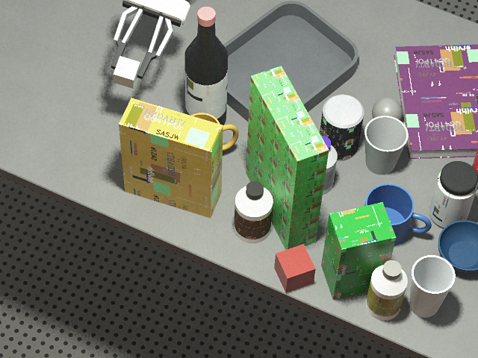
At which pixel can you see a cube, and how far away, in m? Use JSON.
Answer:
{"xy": [294, 268], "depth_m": 2.248}

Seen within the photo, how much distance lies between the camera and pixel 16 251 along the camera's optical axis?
299.9 cm

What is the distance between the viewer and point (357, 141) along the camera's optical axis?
240.2 centimetres

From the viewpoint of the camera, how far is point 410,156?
243.4 centimetres

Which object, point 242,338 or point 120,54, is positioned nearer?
point 120,54

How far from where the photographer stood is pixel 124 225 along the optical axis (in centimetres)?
235.6

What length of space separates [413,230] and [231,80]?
1.527ft

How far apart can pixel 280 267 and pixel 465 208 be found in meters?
0.340

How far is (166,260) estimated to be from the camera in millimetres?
2995

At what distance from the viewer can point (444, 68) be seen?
2515 mm

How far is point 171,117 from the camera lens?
2.212 meters

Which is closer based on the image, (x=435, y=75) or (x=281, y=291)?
(x=281, y=291)

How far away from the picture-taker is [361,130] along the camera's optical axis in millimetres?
2397

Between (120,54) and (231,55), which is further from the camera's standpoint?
(231,55)

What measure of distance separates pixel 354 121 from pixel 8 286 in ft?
3.280

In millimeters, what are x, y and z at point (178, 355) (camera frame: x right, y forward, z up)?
(-130, 2870, -382)

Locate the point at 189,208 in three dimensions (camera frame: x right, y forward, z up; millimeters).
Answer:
(-88, 2354, -52)

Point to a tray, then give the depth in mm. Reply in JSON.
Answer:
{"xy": [292, 48], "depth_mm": 2564}

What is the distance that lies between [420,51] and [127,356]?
92.3 cm
